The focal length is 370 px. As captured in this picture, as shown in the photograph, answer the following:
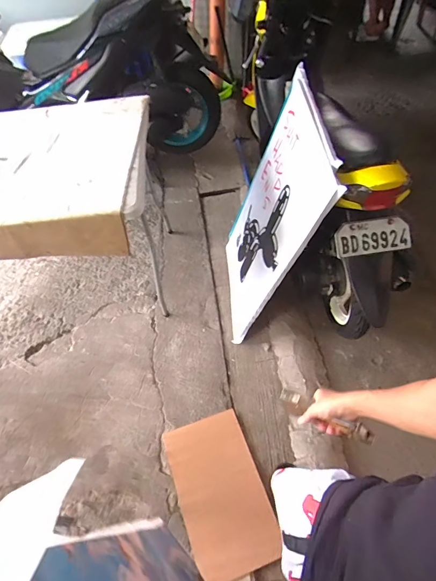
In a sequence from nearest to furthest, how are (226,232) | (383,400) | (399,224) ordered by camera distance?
(383,400)
(399,224)
(226,232)

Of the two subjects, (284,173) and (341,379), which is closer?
(284,173)

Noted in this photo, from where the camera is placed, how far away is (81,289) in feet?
6.287

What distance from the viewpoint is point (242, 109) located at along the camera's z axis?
2.554 metres

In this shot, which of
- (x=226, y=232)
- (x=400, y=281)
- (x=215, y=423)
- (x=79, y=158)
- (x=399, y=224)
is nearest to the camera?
(x=399, y=224)

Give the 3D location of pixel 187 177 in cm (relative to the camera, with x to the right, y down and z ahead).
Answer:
(-20.1, -73.5, 237.8)

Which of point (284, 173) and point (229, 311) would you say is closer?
point (284, 173)

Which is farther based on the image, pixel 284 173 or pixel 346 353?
pixel 346 353

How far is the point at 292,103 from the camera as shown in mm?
1314

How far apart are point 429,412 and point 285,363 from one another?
111.7cm

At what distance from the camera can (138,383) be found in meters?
1.599

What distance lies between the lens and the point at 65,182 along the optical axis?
1.270 meters

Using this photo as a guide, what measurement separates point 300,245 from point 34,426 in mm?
1291

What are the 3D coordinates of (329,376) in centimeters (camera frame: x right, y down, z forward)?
(48.3, 37.1, 158.4)

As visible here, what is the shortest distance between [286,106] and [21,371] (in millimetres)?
1586

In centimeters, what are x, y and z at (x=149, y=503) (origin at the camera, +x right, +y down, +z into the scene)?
(-25.5, 79.4, 136.1)

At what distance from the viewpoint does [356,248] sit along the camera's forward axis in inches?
43.16

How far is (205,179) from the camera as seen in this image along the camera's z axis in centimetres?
237.2

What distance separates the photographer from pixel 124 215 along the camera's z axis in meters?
1.141

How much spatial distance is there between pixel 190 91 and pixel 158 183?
23.09 inches

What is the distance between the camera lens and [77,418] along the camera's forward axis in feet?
4.961

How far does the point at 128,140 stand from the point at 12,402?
119.9 centimetres

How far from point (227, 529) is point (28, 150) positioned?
1.562 metres
